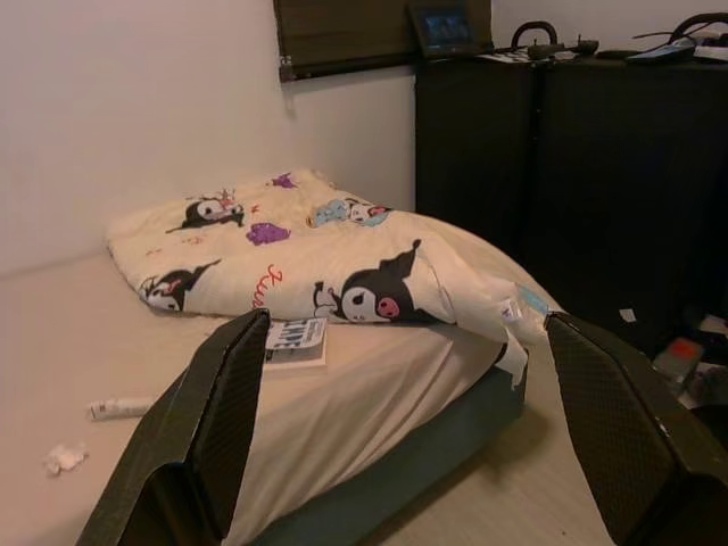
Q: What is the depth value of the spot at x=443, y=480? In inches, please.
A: 42
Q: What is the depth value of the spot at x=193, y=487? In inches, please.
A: 3
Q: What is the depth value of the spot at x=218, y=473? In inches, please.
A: 3
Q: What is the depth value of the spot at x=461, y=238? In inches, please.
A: 36
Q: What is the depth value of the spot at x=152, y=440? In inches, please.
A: 3
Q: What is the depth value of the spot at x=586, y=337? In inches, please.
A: 4
